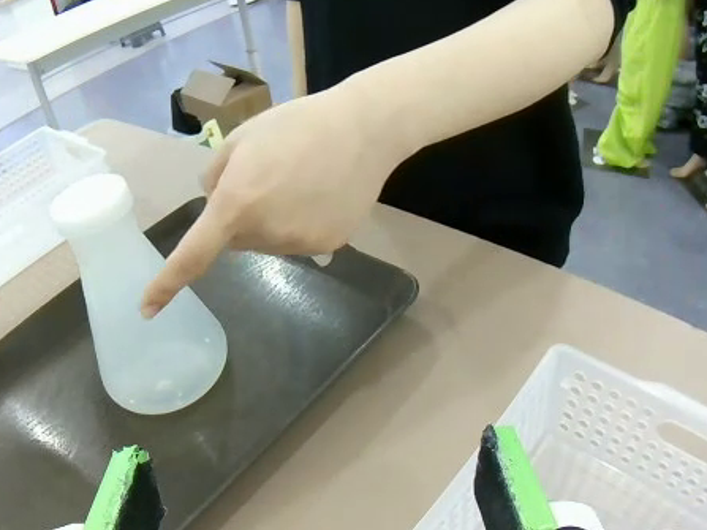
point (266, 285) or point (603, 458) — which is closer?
point (603, 458)

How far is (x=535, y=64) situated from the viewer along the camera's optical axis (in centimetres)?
33.4

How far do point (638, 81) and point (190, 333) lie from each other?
1.857 meters

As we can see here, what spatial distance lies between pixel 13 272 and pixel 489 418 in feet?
1.714

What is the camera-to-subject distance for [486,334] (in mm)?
437

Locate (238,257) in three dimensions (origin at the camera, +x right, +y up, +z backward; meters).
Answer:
(-0.110, 0.008, -0.541)

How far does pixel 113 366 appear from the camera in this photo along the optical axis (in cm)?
37.8

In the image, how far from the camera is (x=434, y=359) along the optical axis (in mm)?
426

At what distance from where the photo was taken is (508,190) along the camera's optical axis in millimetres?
589

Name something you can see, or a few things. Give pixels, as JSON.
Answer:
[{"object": "flask", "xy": [139, 323]}]

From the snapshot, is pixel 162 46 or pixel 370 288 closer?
pixel 370 288

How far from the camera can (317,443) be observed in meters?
0.380

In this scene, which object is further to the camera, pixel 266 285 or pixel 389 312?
pixel 266 285

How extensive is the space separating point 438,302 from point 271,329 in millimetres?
139

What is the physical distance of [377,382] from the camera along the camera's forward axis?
1.364 ft

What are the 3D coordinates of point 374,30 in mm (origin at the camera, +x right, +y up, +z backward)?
(22, 220, -511)

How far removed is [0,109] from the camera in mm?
3785

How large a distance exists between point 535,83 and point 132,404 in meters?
0.357
